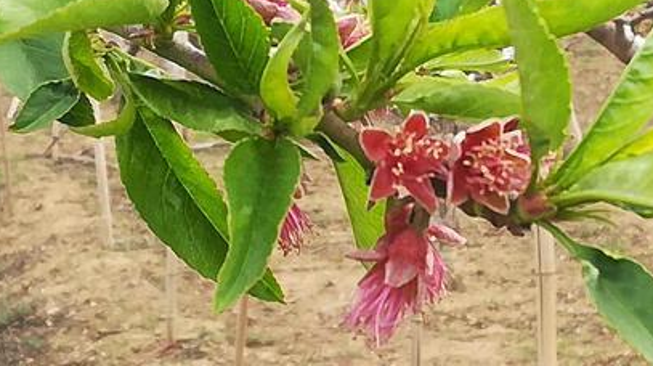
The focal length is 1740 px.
> what is distance of the blossom cluster seen at (409,222) to the camera
A rough figure will do.
Roughly 42 centimeters from the viewpoint.
> The length of the blossom cluster seen at (409,222) is what? A rough figure will do.
It measures roughly 6 centimeters.
> Estimate the camera's range to the pink flower seen at (400,276). A rough figure will do.
Maybe 42 centimeters.
